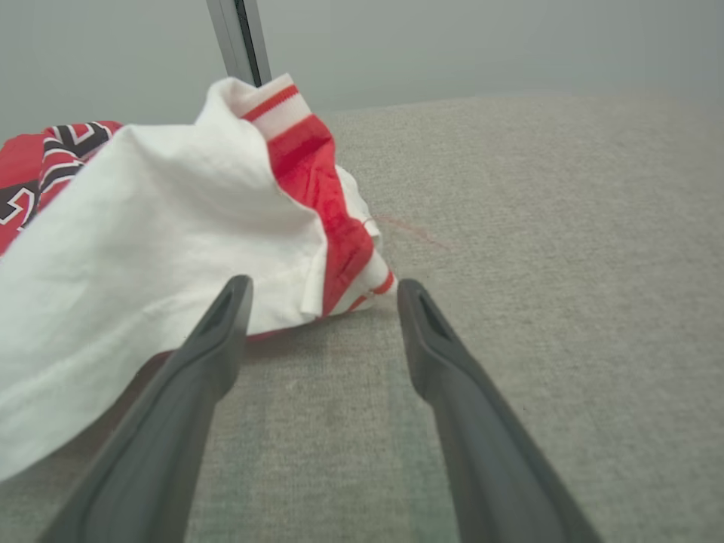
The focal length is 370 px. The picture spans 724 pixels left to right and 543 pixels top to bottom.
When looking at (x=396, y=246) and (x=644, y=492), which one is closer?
(x=644, y=492)

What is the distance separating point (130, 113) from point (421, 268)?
61.8 cm

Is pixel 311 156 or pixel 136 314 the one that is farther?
pixel 311 156

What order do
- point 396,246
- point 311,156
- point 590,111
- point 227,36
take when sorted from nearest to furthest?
point 311,156
point 396,246
point 590,111
point 227,36

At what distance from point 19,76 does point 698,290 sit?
32.01 inches

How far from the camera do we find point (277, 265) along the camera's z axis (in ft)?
0.375

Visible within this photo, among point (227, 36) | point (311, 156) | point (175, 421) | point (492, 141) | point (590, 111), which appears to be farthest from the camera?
point (227, 36)

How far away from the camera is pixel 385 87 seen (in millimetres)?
583

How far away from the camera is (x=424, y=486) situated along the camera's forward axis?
10.6 cm

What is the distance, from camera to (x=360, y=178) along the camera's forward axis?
0.711 feet

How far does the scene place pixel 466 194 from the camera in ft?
0.658

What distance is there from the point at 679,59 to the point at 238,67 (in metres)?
0.666

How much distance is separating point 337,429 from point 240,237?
68 mm

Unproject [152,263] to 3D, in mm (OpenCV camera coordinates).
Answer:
(-63, -2, 106)

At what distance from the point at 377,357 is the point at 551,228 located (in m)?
0.107

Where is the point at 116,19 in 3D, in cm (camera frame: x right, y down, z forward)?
(-34.4, -35.5, 47.3)

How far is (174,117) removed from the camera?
0.570 metres

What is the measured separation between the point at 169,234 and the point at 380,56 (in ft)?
1.795

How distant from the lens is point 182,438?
2.45 inches

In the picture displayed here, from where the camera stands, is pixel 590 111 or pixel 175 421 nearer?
pixel 175 421

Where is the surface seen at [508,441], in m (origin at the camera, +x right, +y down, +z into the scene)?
(0.026, 0.030, 0.067)

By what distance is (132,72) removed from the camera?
0.521 metres

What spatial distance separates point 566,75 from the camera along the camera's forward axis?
1.904 feet
